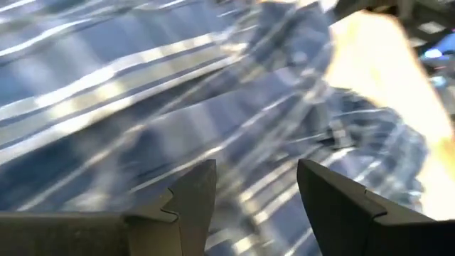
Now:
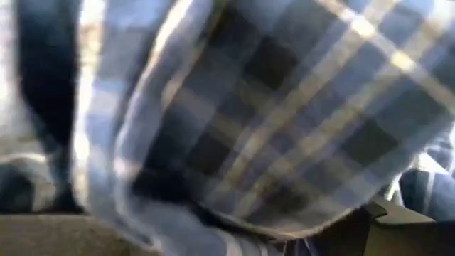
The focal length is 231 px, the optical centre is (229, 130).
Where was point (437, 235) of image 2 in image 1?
on the gripper
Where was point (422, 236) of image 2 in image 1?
on the gripper
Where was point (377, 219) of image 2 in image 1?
on the gripper
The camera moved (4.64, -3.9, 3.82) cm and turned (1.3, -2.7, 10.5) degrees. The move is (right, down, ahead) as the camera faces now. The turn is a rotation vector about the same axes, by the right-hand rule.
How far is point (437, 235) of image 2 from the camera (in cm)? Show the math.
Match in image 1: it moves with the camera, so can't triangulate
Depth by eye ~ 3.9 cm
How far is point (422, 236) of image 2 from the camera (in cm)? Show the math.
Match in image 1: it moves with the camera, so can't triangulate
Depth by eye ~ 4.1 cm
